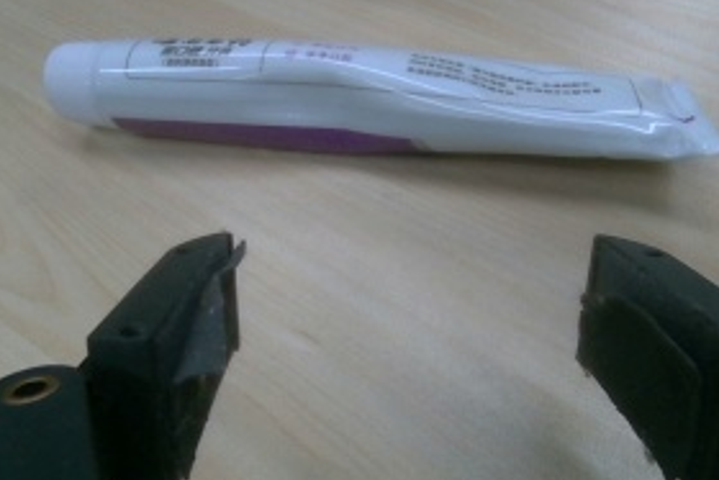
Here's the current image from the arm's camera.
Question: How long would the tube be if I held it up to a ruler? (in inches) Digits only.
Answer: 7.9

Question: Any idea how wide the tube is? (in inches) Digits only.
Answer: 1.2

